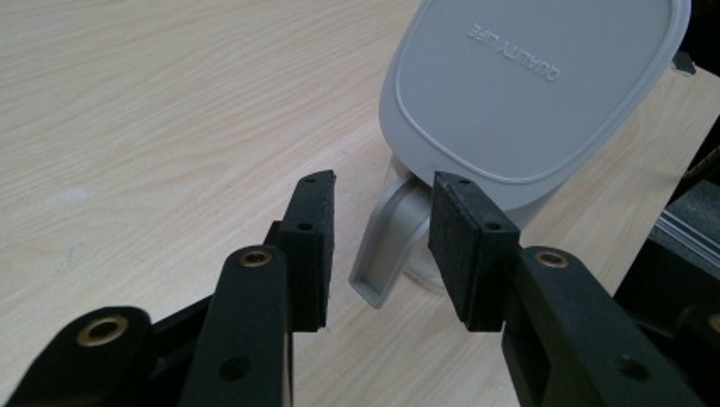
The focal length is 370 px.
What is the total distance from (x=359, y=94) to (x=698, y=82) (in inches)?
15.71

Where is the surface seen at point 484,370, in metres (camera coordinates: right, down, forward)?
(0.067, 0.090, 0.198)

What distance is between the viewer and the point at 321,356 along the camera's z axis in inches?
7.49

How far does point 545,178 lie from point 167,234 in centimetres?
20.4

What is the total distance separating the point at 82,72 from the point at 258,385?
0.348 m

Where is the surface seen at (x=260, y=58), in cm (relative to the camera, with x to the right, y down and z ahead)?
(-9.0, -13.2, 33.3)

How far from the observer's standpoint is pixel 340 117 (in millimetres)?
300

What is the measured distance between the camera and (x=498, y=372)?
7.79 inches

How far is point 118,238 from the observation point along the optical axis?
0.704 ft

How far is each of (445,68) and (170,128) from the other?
0.214 m

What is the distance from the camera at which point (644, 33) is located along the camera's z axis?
122 millimetres

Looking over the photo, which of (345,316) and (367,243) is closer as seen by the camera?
(367,243)

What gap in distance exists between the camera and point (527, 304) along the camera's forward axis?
0.236ft

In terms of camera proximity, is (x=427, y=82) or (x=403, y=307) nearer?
(x=427, y=82)

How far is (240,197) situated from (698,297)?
0.430 meters

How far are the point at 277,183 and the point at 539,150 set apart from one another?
0.170 meters

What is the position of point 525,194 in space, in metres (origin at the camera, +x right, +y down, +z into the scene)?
(0.061, -0.004, 0.136)

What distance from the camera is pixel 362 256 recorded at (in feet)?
0.550

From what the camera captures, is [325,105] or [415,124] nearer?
[415,124]

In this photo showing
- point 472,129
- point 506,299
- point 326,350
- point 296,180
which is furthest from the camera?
point 296,180

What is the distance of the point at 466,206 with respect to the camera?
0.298ft

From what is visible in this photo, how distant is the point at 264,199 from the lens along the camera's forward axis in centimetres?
24.4

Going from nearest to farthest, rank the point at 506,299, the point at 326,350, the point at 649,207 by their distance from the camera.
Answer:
the point at 506,299 → the point at 326,350 → the point at 649,207
